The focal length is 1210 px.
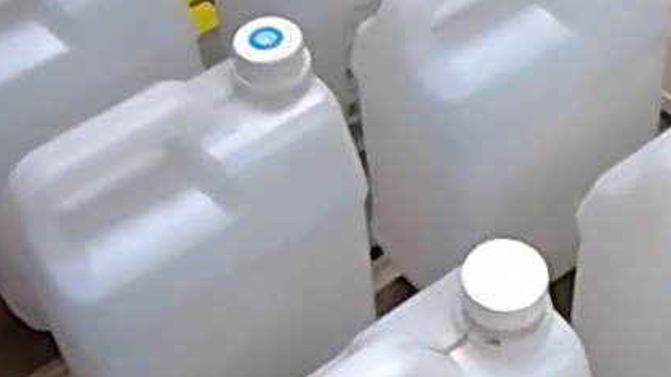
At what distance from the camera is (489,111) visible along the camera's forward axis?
0.760 meters

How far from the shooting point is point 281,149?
0.692 metres

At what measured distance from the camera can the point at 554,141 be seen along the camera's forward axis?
2.673ft

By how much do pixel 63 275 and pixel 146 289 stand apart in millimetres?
47

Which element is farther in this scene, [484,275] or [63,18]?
[63,18]

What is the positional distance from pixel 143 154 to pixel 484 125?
0.720 feet

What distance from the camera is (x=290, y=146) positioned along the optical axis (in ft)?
2.276

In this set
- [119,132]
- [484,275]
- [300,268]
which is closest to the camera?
[484,275]

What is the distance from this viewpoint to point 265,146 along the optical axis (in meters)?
0.691

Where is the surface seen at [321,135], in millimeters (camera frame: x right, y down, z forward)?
(-8, -30, 699)

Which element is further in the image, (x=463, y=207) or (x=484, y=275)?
(x=463, y=207)

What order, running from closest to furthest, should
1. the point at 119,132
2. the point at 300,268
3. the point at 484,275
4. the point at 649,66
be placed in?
the point at 484,275 < the point at 119,132 < the point at 300,268 < the point at 649,66

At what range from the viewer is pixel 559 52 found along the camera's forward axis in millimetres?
771

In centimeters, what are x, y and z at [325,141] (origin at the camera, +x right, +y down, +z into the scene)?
(-0.5, -2.7, 70.0)

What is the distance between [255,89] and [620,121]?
0.284 meters

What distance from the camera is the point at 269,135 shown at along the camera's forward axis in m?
0.692

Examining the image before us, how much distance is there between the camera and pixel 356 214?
2.402 feet

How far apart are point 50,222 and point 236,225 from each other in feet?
0.335

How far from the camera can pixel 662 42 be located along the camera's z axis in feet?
2.672

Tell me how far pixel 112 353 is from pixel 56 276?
6.1 centimetres

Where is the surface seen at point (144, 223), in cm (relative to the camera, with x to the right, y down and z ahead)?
(-10.7, 2.0, 68.2)

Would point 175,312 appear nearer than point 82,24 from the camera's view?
Yes

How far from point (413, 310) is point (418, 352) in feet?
0.196
